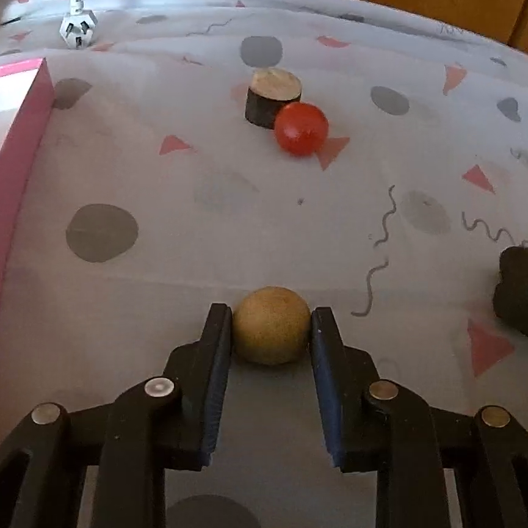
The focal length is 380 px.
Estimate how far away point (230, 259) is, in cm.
14.5
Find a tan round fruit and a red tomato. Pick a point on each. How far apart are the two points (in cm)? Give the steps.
Tan round fruit: pixel (270, 326), depth ~ 10.8 cm
Red tomato: pixel (300, 124), depth ~ 18.9 cm
Offset across the image ~ 8.2 cm
Depth offset = 18.9 - 10.8 = 8.1 cm
Straight-line distance = sqrt(offset across the image**2 + depth offset**2) = sqrt(8.2**2 + 8.1**2) = 11.5 cm
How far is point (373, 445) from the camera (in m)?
0.064
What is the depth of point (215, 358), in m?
0.091
